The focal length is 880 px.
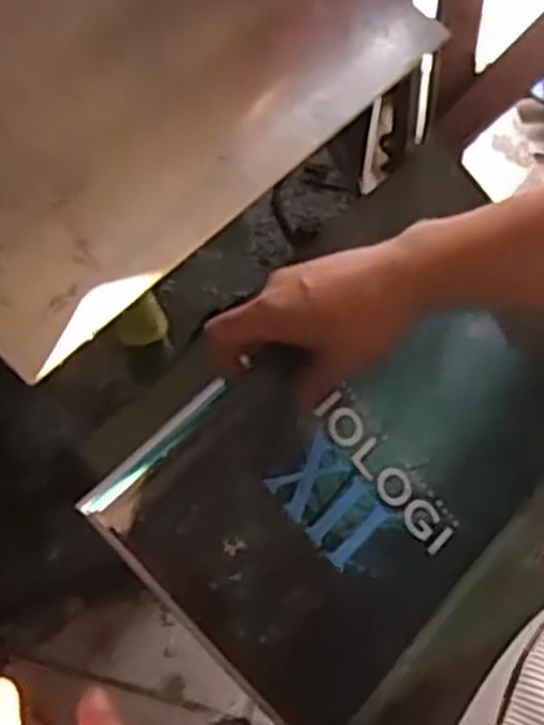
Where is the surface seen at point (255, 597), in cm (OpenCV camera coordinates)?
(-1.0, 15.2, 57.7)

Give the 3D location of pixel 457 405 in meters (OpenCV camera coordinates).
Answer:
(0.135, 0.031, 0.637)

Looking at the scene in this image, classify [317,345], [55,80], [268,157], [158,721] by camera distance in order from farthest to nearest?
[158,721] > [268,157] > [55,80] > [317,345]

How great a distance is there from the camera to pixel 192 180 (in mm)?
640

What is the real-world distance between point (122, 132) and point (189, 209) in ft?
0.232

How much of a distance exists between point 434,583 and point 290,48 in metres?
0.409

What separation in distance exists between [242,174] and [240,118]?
42 millimetres

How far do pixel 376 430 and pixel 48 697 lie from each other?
0.614 metres

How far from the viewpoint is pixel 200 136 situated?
643 mm

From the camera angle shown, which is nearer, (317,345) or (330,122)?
(317,345)

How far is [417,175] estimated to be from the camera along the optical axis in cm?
80.5

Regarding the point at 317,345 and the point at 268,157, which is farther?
the point at 268,157

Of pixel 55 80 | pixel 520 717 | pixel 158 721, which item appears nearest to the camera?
pixel 520 717

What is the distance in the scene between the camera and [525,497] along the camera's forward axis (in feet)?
2.108

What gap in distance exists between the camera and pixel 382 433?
622 millimetres

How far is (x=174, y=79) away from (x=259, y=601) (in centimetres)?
37.0

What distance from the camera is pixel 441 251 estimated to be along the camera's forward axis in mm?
485

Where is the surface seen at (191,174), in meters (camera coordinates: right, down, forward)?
(-0.058, -0.137, 0.640)

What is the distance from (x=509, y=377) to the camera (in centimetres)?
64.6

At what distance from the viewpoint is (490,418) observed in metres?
0.643

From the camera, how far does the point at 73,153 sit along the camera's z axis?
1.985ft

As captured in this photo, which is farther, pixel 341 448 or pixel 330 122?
pixel 330 122

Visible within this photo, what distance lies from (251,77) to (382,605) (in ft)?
1.291
